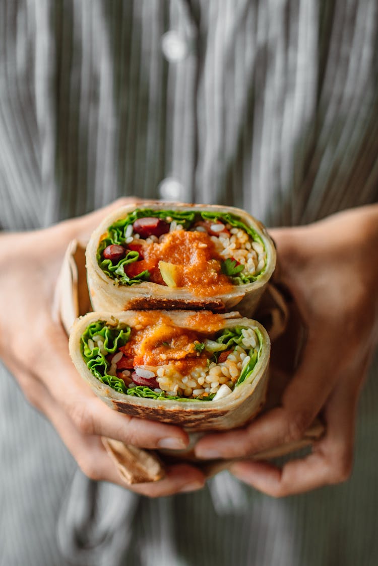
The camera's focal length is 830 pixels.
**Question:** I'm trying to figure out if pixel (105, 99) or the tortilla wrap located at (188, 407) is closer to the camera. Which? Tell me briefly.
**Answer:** Going with the tortilla wrap located at (188, 407).

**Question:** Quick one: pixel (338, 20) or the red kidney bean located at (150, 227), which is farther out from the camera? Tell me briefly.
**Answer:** Pixel (338, 20).

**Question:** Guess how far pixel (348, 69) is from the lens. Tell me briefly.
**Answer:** Close to 48.7 centimeters.

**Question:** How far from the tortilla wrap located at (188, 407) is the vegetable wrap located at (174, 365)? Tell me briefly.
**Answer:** approx 2.1 centimeters

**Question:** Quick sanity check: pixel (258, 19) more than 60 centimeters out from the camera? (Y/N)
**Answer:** N

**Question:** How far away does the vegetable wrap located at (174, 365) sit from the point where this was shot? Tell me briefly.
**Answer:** Roughly 36.5 centimeters from the viewpoint.

